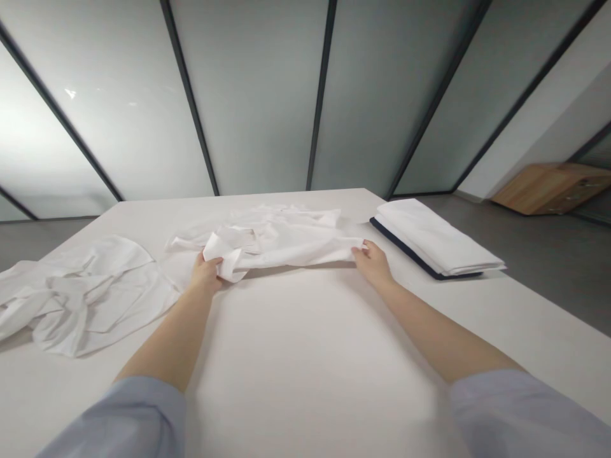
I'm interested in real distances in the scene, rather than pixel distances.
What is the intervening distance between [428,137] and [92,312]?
8.959 feet

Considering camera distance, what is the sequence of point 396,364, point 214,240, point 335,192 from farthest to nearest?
point 335,192 > point 214,240 > point 396,364

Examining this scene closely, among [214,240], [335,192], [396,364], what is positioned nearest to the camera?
[396,364]

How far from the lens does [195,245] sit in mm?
504

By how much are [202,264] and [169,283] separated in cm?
11.8

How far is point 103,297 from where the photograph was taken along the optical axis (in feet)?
1.180

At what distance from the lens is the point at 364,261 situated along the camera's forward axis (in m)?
0.456

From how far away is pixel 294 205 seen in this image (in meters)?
0.837

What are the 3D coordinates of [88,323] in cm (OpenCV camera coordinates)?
(-42.1, 24.6, 31.3)

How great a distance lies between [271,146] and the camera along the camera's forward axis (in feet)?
5.977

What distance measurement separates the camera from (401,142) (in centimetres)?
210.0

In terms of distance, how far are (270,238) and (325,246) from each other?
6.35 inches

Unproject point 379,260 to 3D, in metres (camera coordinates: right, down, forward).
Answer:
(0.153, 0.089, 0.456)

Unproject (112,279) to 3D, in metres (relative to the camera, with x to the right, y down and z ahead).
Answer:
(-0.461, 0.164, 0.399)

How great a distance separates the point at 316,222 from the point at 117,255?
62.8 cm

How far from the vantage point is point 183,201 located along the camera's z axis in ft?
2.627

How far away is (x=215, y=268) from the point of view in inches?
16.18

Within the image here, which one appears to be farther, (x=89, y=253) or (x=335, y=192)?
(x=335, y=192)

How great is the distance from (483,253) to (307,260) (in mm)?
394

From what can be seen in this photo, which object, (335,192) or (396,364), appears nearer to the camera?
(396,364)

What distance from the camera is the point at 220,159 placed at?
5.747 ft

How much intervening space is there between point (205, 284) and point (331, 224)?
0.429 metres
